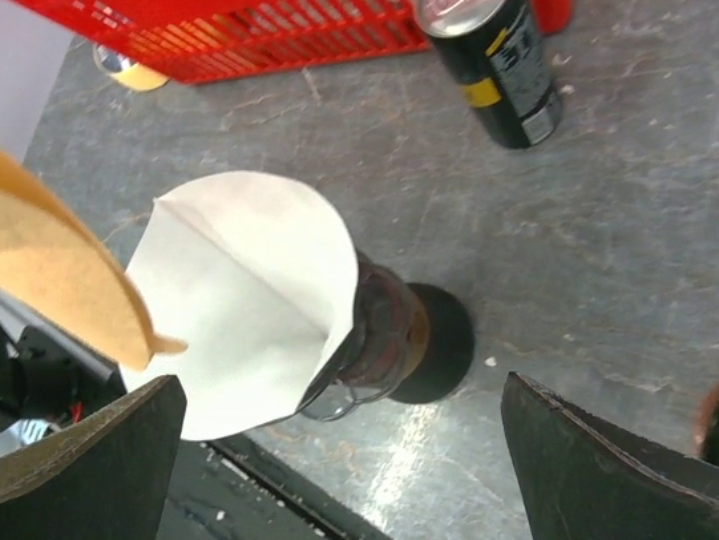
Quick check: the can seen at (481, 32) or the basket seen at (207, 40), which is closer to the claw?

can

